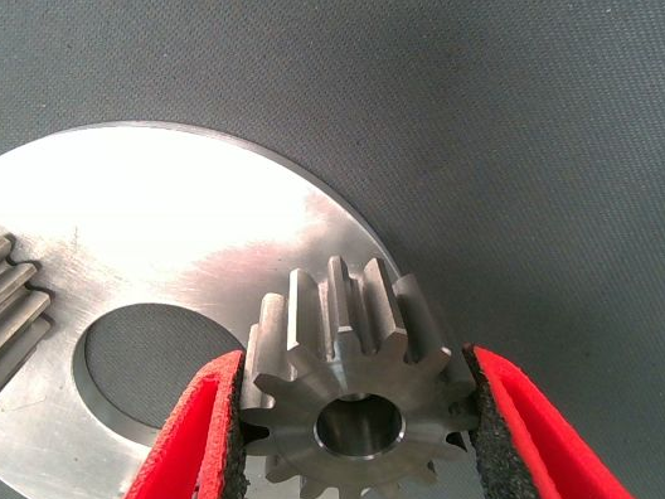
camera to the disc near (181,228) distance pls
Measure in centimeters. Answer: 10.7
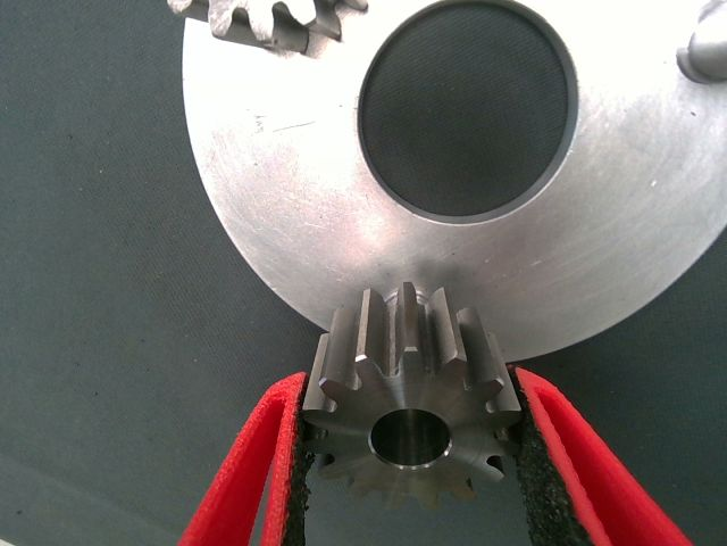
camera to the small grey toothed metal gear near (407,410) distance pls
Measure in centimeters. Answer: 8.7
